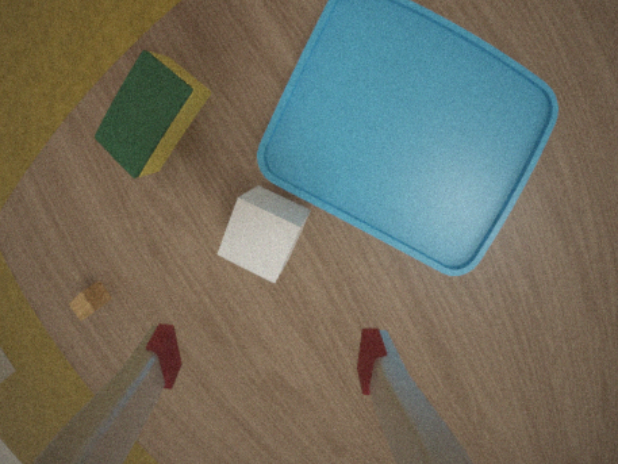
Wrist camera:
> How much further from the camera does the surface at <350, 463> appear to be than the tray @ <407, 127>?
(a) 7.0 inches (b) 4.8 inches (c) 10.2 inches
b
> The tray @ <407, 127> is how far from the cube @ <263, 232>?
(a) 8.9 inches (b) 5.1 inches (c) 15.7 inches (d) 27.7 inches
b
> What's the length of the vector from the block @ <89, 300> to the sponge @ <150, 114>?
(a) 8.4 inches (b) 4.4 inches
a
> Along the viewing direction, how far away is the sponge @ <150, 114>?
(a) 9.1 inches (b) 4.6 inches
a
